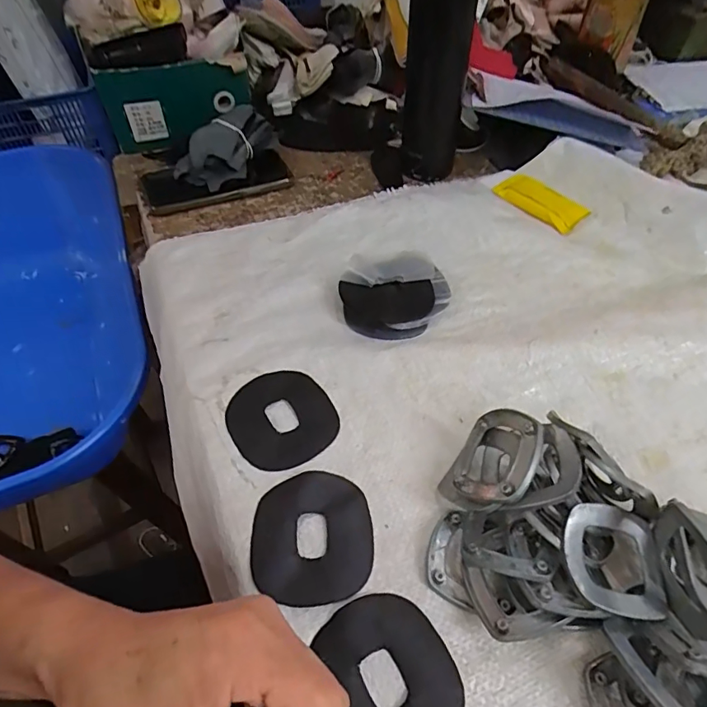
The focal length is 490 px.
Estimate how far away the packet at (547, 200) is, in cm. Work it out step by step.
Edge pixels: (504, 179), (578, 223)
Real size ~ 9.6 cm
Apparent size = sqrt((578 - 504)**2 + (223 - 179)**2) = 86 px
Distance from the camera = focal length * real size / apparent size = 490 * 9.6 / 86 = 54.7 cm
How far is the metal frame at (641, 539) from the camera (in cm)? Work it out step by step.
Edge pixels: (616, 507), (616, 615)
Real size ~ 6.1 cm
Apparent size = 615 - 507 = 108 px
Distance from the camera = focal length * real size / apparent size = 490 * 6.1 / 108 = 27.7 cm
